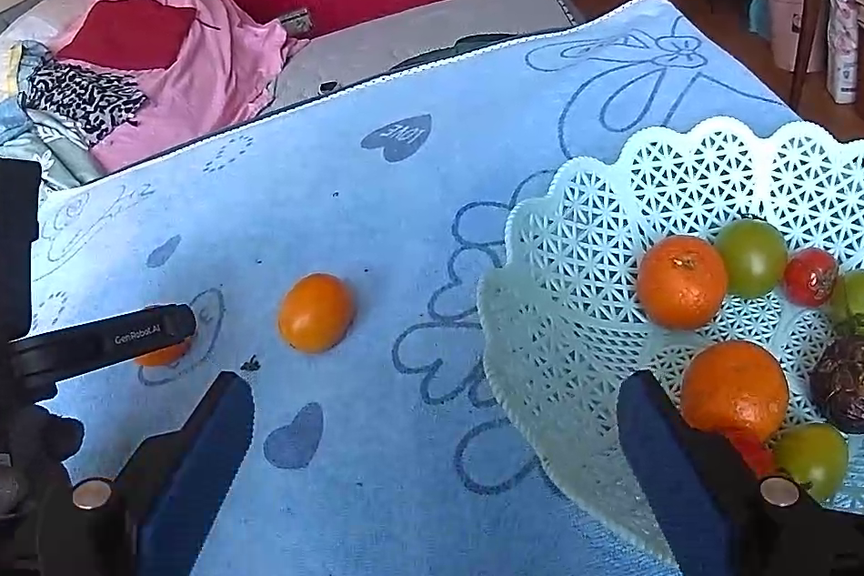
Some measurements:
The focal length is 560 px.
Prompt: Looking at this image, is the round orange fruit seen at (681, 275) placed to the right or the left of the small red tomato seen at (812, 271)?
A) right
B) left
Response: B) left

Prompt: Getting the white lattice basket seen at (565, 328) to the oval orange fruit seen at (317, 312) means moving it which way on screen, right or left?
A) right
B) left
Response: B) left

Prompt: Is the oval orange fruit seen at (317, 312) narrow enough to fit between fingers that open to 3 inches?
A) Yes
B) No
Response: A) Yes

